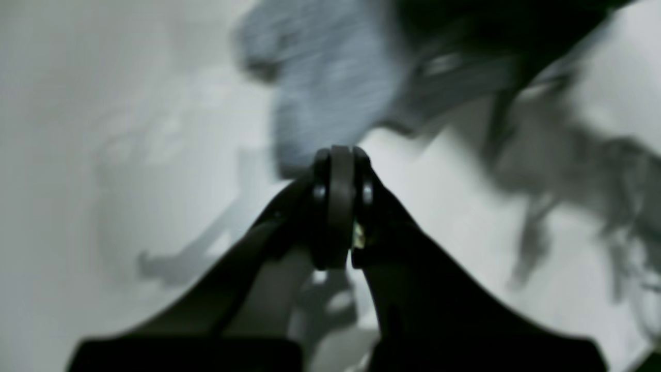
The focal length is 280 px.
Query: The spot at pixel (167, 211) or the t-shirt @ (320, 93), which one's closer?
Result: The spot at pixel (167, 211)
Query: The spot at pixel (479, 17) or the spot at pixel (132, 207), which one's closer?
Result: The spot at pixel (132, 207)
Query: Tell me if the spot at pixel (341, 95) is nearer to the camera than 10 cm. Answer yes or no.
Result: No
